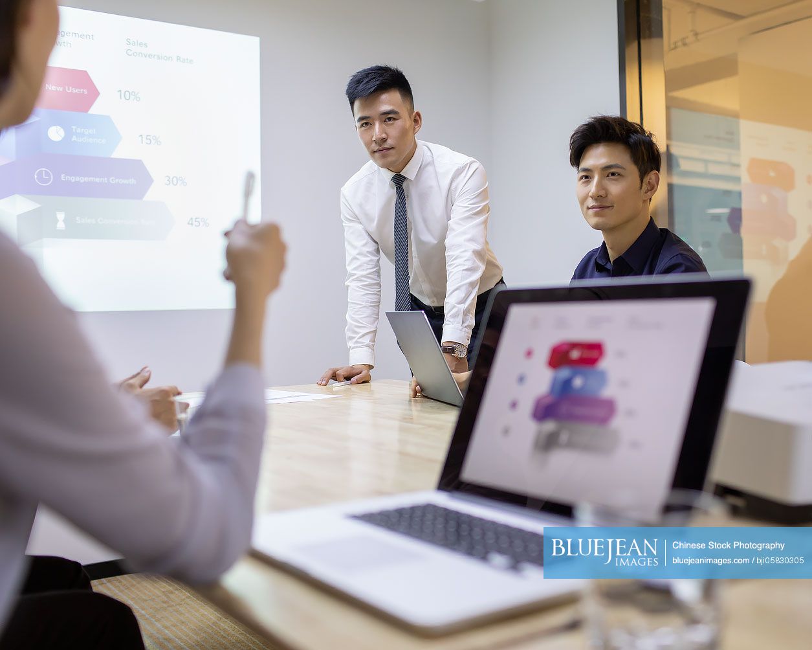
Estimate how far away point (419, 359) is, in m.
1.87
